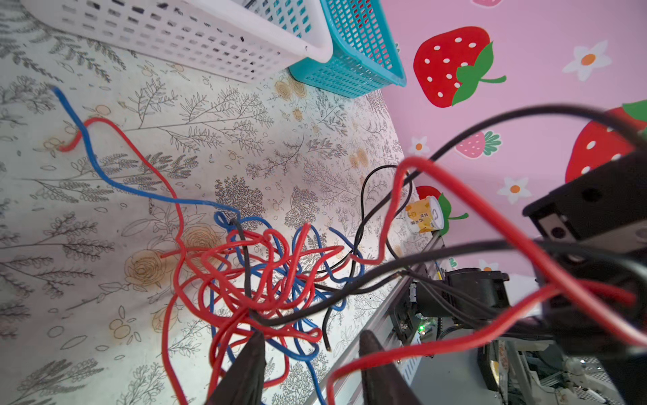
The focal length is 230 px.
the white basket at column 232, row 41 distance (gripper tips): 9.0 in.
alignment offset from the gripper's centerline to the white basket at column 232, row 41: Left by 2.7 in and up by 4.9 in.
